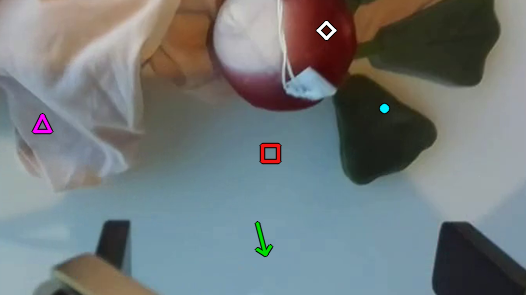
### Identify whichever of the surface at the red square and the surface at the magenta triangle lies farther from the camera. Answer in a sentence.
The surface at the red square, it's more distant.

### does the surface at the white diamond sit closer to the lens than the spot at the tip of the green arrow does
yes

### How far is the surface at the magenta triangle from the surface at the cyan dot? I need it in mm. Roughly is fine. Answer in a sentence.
My estimate is 219 mm.

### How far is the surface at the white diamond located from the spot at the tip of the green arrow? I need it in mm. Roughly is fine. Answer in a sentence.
My estimate is 209 mm.

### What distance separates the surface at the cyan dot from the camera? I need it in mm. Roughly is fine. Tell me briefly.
About 388 mm.

